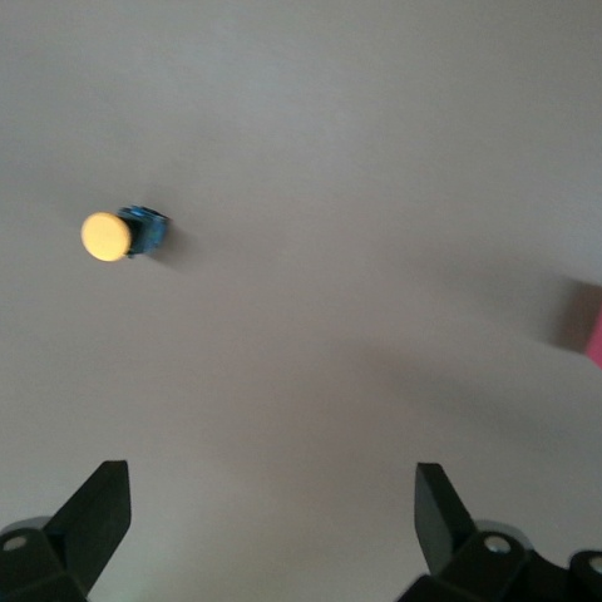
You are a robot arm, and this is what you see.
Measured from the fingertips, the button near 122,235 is twenty-eight centimetres away.
